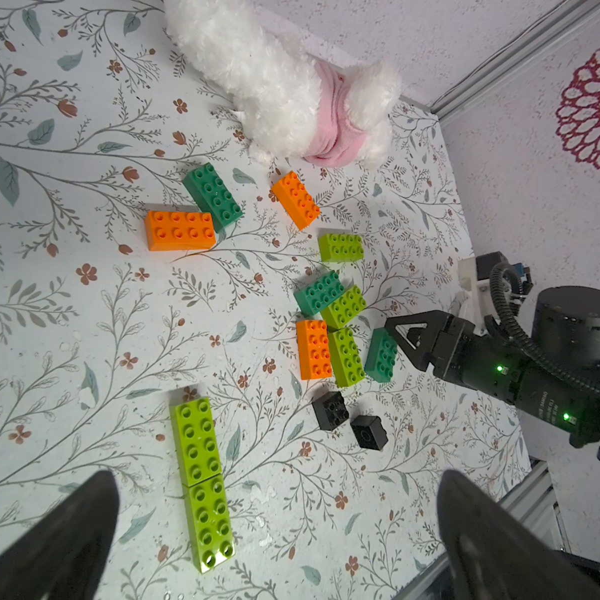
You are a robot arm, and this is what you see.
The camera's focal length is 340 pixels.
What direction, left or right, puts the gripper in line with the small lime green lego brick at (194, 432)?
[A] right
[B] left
B
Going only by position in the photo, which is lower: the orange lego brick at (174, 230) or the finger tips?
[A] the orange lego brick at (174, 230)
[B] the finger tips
B
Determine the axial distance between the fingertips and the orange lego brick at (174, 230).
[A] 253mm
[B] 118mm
A
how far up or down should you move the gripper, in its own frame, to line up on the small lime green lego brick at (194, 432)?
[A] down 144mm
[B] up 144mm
A
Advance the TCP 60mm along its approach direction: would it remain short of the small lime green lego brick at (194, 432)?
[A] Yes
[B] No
A
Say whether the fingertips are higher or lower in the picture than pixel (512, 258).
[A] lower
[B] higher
A
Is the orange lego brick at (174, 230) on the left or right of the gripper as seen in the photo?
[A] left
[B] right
A
